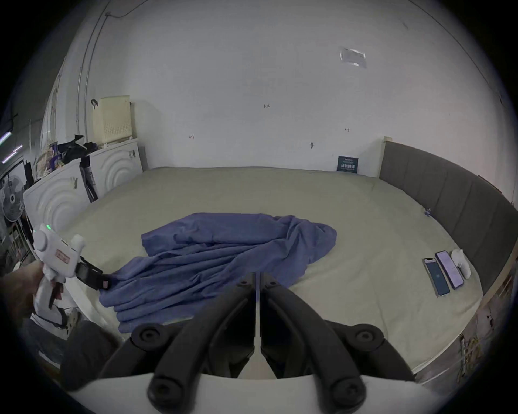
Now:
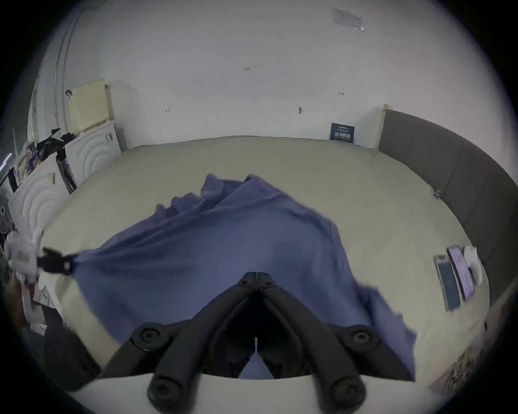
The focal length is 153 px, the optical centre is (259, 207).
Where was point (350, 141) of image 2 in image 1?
[355, 172]
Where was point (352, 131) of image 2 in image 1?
[356, 162]
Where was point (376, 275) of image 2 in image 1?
[375, 271]
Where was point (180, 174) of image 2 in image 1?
[215, 198]
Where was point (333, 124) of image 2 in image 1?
[339, 157]
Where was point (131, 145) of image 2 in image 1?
[152, 165]
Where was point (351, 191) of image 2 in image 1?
[356, 216]
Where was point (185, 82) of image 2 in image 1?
[210, 112]
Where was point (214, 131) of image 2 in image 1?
[235, 160]
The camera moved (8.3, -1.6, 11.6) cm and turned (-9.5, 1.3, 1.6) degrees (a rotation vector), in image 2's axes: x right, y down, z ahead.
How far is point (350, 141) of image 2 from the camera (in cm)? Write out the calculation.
Match in image 1: (355, 172)
Lens distortion: too large to triangulate
Estimated depth ≈ 88.7 cm
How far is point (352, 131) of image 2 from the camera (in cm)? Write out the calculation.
Match in image 1: (356, 162)
Lens distortion: too large to triangulate
Estimated depth ≈ 84.5 cm
